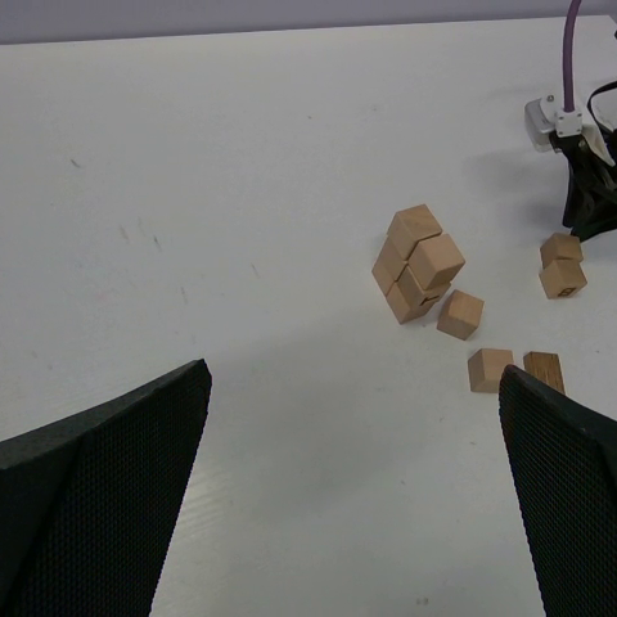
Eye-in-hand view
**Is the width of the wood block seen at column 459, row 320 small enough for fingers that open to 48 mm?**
Yes

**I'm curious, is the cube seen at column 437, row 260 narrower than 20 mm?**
No

